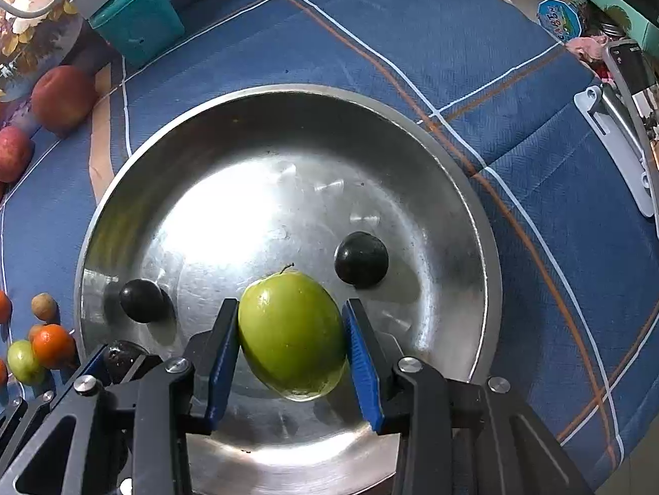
Question: How wide should I open the fingers to get around the large green fruit @ (291,331)? [m]
Answer: Maybe 0.036 m.

Question: Which sits in front relative to the camera, the teal box @ (140,23) or the large green fruit @ (291,331)?
Answer: Going with the large green fruit.

Question: Find the real distance, not the image one, between the teal box @ (140,23) and the steel bowl @ (255,183). [m]
Answer: About 0.225 m.

Question: Work out how far the steel bowl @ (255,183) is from the camera's viewpoint. [m]
Answer: Roughly 0.192 m.

